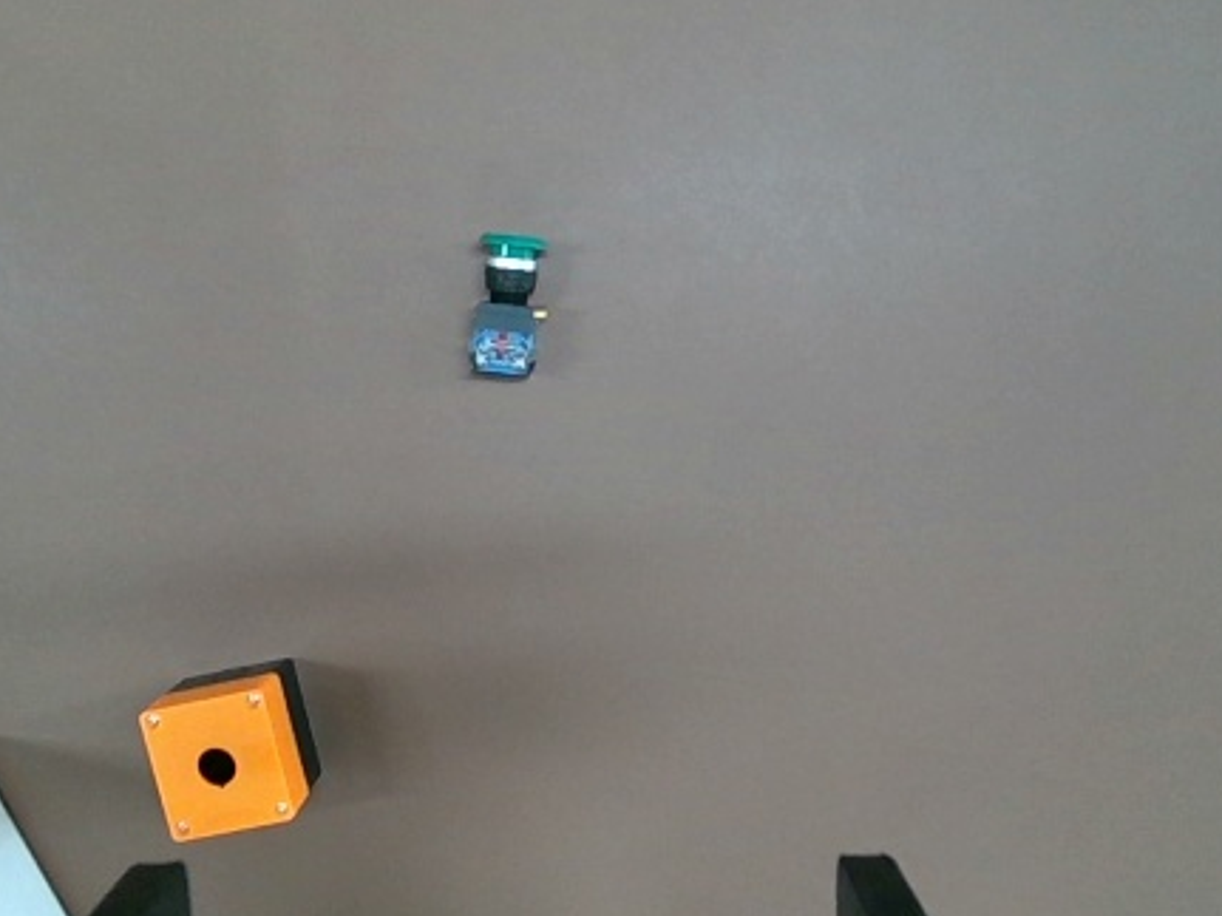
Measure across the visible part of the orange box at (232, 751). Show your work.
True size ≈ 8.9 cm
Opposite edges: (154, 771), (311, 732)
Size in the image = √((311 - 154)² + (771 - 732)²) = 162 px
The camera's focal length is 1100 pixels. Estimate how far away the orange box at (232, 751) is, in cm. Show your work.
Distance from the camera = focal length × true size / size in the image = 1100 × 8.9 / 162 = 60.4 cm
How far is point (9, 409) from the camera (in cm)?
65.0
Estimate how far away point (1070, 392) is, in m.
0.64
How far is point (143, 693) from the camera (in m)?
0.67
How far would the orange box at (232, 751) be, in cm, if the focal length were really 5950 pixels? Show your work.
Distance from the camera = focal length × true size / size in the image = 5950 × 8.9 / 162 = 326.9 cm
